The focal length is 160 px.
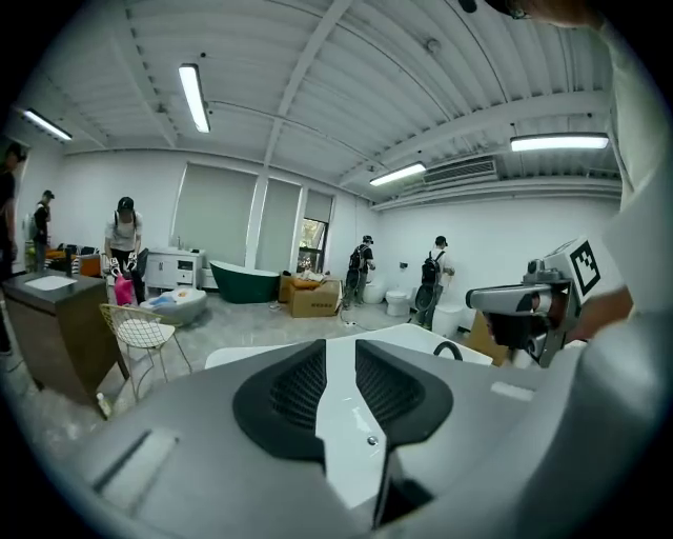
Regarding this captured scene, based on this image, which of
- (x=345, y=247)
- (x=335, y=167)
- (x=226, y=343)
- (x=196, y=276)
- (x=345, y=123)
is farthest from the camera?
(x=345, y=247)

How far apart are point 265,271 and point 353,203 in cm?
265.4

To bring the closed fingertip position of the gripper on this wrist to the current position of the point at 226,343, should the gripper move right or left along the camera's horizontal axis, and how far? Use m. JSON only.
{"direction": "left", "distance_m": 1.153}

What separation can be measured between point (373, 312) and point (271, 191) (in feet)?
10.670

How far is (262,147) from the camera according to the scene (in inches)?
90.68

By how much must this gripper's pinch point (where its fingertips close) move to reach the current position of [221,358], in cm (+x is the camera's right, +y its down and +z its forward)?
(-51.4, 33.8, 43.6)

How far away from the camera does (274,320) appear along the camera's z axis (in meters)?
2.102

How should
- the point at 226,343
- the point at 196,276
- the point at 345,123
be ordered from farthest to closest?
the point at 196,276 → the point at 345,123 → the point at 226,343

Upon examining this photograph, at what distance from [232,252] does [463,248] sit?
440.5 centimetres

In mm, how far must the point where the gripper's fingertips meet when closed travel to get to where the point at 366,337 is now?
991

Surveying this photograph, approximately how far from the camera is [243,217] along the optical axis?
2.780 m

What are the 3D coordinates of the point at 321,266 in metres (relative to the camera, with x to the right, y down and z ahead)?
(-0.412, -0.040, 3.896)

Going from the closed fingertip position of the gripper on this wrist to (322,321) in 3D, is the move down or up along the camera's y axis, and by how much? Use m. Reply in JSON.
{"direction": "down", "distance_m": 0.754}

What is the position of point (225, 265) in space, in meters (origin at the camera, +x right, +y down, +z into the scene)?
(-1.952, -0.047, 2.431)

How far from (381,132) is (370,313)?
299.2 cm

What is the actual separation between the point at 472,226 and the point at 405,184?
1631mm

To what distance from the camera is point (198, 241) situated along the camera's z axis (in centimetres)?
237.1

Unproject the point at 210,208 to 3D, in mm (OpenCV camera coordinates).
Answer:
(-2384, -1119, 2416)

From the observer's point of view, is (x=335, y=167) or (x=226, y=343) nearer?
(x=226, y=343)

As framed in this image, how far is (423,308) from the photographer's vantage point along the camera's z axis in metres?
2.369

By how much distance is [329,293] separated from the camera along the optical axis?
2452 mm

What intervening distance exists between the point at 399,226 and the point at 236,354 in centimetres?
405.1

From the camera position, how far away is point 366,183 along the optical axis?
11.070 feet

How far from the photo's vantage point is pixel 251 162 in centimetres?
260.8

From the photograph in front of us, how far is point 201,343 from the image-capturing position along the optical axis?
3.948ft

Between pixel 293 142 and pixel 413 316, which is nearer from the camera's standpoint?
pixel 293 142

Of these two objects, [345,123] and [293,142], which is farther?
[293,142]
